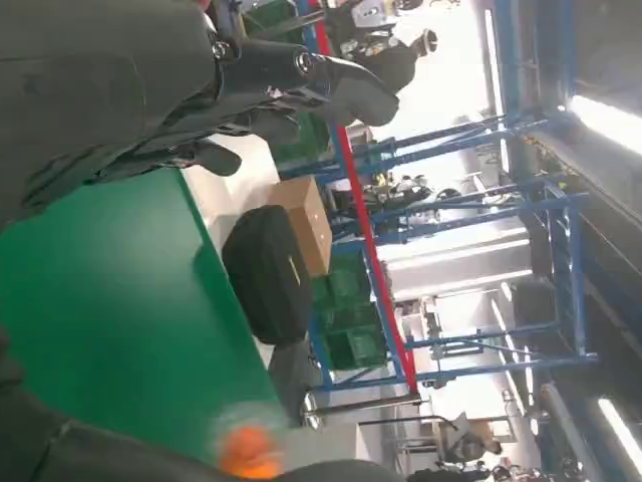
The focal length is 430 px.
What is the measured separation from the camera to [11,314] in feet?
1.158

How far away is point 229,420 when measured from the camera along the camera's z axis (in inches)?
27.88

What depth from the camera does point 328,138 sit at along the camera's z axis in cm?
231.5

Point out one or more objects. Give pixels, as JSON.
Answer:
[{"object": "cardboard box", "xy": [307, 216]}, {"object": "black case", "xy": [268, 272]}, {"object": "green table", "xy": [107, 322]}]

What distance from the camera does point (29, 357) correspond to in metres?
0.362
